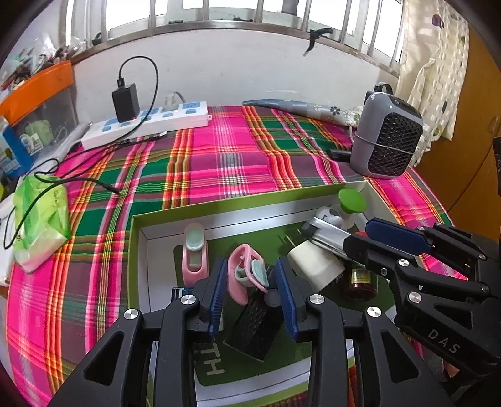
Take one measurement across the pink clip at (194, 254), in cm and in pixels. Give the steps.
Actual size ≈ 1.8 cm
Endpoints: (182, 255), (207, 254)
Size in pixels = √((207 − 182)² + (255 − 254)²) = 25 px
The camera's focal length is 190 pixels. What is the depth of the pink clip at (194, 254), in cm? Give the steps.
Depth = focal length × actual size / size in pixels = 190 × 1.8 / 25 = 13.7 cm
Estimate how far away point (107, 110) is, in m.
0.379
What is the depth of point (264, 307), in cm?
11.1
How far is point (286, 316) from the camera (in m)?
0.081
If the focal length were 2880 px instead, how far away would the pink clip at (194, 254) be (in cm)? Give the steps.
Depth = focal length × actual size / size in pixels = 2880 × 1.8 / 25 = 207.4 cm
